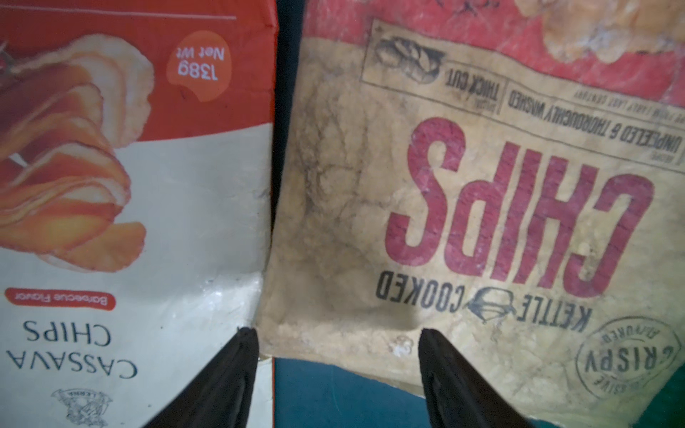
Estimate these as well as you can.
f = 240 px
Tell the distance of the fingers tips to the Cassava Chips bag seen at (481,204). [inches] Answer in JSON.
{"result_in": 3.0}

